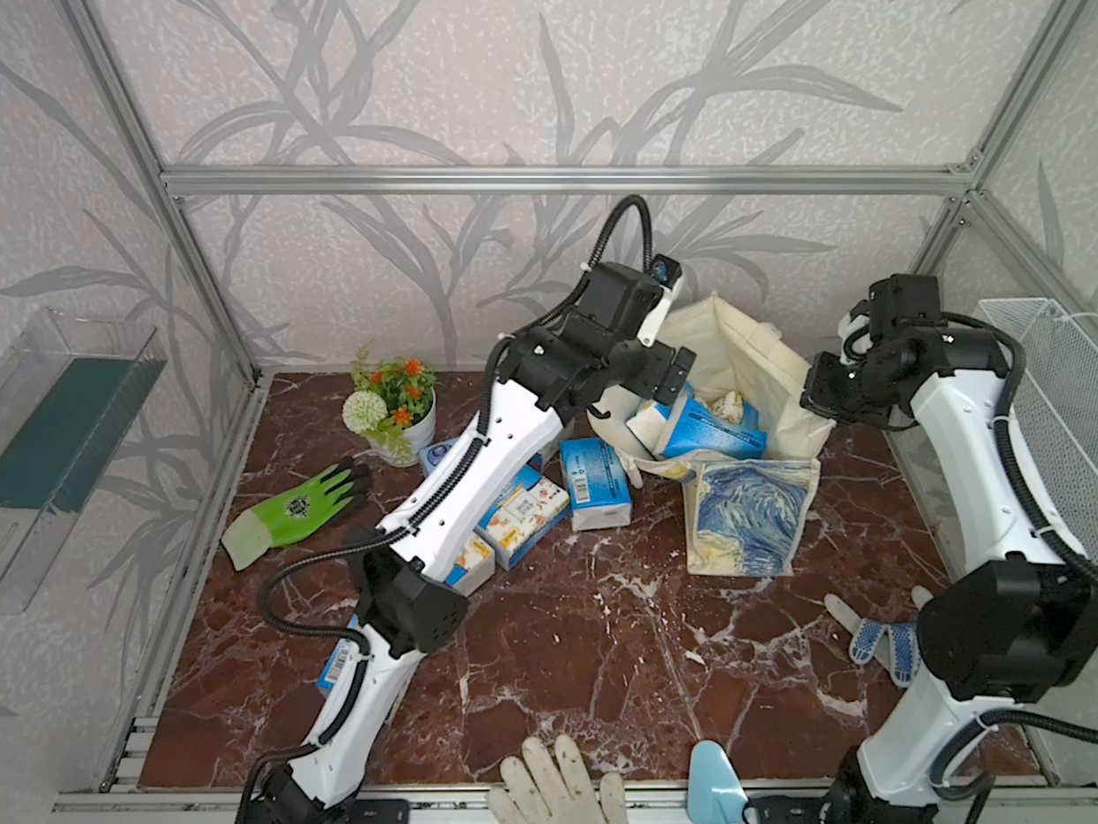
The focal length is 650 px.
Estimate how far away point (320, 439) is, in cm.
113.4
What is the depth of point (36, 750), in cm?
75.2
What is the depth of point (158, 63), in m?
0.848
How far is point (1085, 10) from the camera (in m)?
0.778
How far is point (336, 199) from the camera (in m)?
1.007
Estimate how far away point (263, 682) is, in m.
0.865
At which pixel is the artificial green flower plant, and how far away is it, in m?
(385, 400), 0.989 m
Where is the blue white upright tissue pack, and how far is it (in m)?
(596, 481), 0.978 m
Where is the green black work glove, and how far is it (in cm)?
(342, 494), 103.2 cm
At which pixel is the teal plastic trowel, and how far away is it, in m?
(716, 799), 0.774 m
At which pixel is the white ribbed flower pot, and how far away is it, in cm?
(402, 448), 96.7 cm
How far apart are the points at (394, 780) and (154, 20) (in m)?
0.983
